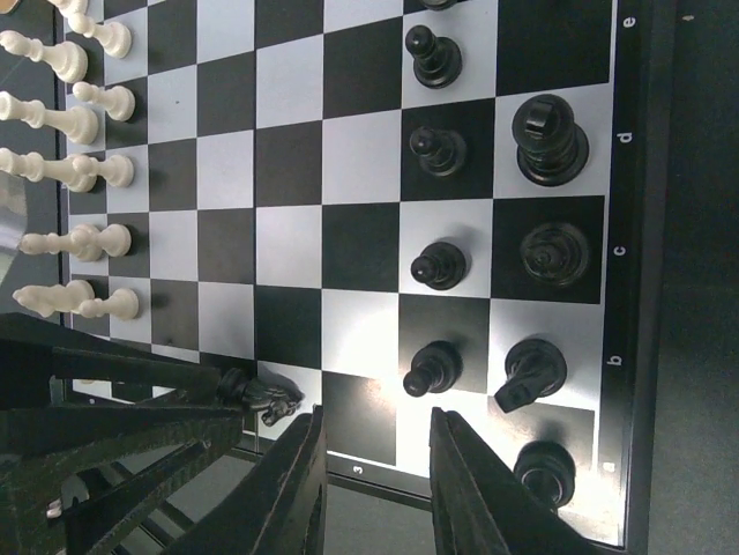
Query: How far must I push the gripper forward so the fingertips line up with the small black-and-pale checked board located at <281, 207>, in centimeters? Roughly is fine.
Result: ~10 centimeters
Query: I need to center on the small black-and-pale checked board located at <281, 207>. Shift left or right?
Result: left
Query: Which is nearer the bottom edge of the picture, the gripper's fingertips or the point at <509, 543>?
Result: the point at <509, 543>
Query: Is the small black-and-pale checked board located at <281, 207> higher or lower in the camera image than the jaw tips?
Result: higher
